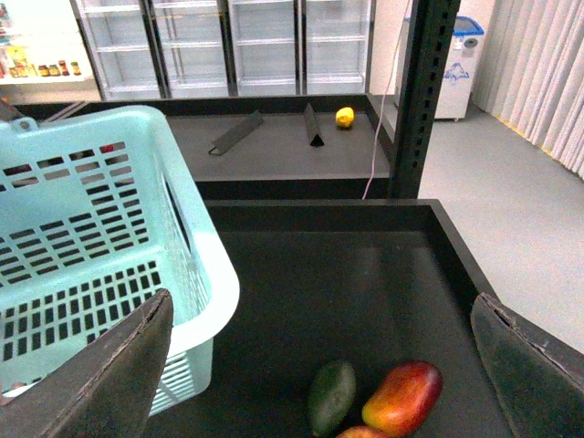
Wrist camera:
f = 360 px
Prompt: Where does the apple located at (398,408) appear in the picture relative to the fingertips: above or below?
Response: below

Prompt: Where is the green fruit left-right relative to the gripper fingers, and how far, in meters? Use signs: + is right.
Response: 0.040

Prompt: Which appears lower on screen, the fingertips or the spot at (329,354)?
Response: the spot at (329,354)

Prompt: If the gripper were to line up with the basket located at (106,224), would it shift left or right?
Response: left

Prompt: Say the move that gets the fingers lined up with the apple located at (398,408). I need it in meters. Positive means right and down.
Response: 0.118, 0.337

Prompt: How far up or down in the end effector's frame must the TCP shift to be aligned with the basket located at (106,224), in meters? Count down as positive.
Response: 0.145

